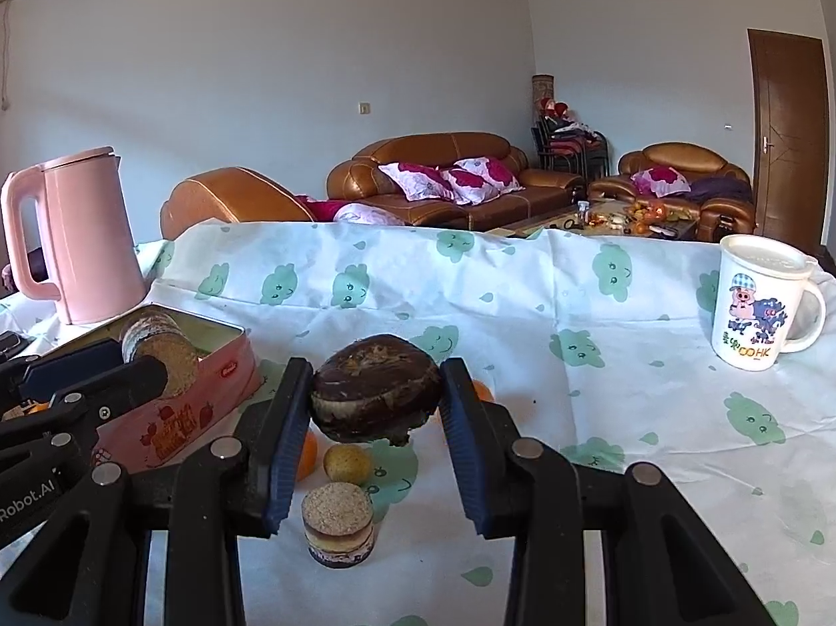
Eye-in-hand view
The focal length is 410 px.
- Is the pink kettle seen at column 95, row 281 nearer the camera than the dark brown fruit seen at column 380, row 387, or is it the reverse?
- The dark brown fruit.
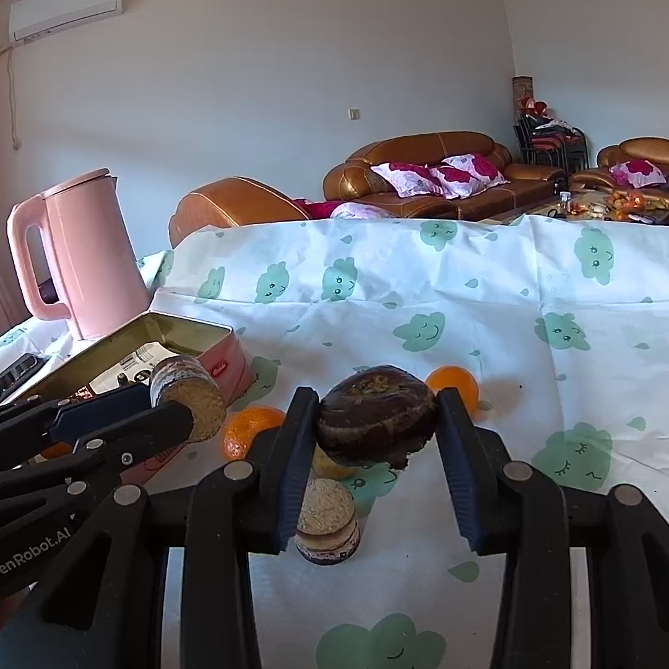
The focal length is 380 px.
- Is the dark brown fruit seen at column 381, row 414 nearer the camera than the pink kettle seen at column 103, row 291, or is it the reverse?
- The dark brown fruit.
